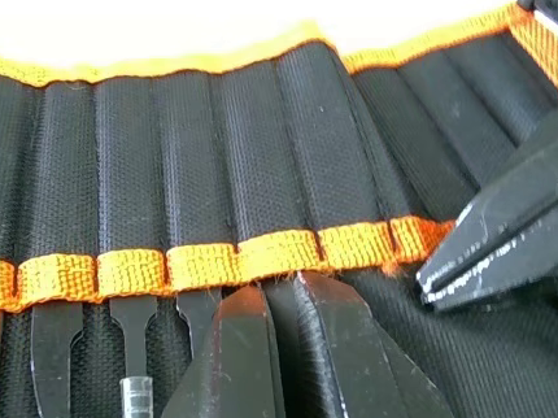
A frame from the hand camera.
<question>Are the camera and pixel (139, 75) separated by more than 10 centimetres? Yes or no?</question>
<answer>Yes</answer>
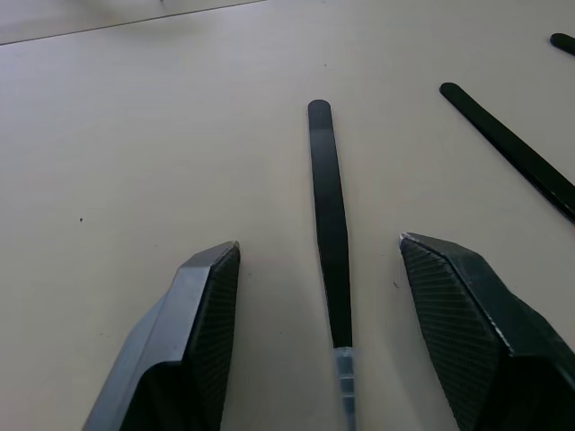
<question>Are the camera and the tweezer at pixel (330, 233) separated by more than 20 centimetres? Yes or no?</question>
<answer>No</answer>
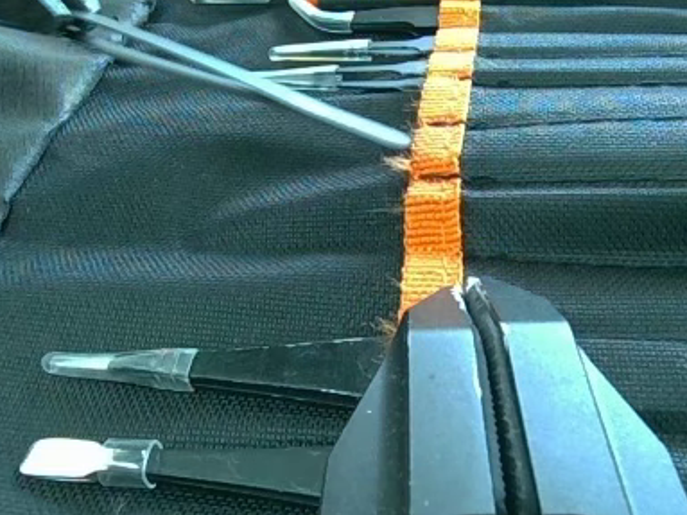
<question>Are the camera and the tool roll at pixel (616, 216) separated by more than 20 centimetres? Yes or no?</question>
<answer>No</answer>
